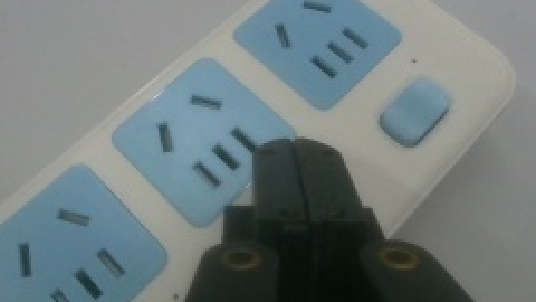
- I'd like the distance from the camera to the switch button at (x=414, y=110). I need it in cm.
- It's roughly 12.2 cm from the lens.
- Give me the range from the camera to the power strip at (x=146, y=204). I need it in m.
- 0.114 m, roughly.
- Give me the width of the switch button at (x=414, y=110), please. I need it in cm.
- Maybe 1.2 cm.
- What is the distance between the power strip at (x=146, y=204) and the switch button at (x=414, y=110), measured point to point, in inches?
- Straight line: 2.7 in.
